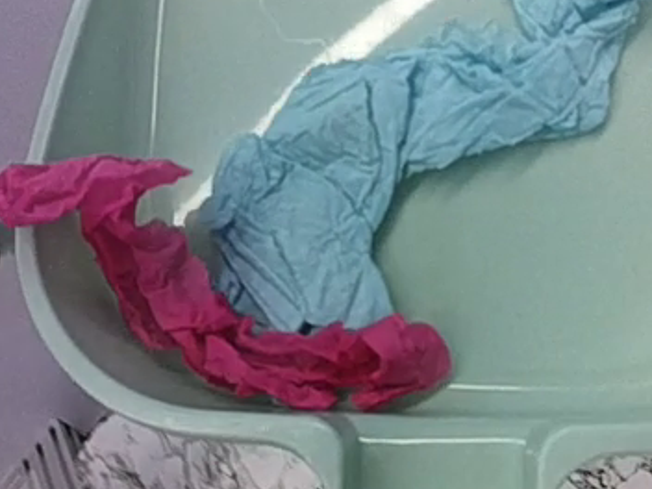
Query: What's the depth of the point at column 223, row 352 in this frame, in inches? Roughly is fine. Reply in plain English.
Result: The point at column 223, row 352 has a depth from the camera of 4 in.
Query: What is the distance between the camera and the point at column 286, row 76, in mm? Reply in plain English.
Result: The estimated depth of the point at column 286, row 76 from the camera is 124 mm.
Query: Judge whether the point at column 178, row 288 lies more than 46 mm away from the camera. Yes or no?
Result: Yes.
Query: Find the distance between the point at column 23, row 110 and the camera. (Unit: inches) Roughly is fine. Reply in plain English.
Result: In this image, the depth of the point at column 23, row 110 is roughly 21 in.
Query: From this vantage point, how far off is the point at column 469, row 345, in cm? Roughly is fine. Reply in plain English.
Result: The estimated depth of the point at column 469, row 345 from the camera is 11 cm.
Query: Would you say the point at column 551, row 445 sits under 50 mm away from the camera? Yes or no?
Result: No.
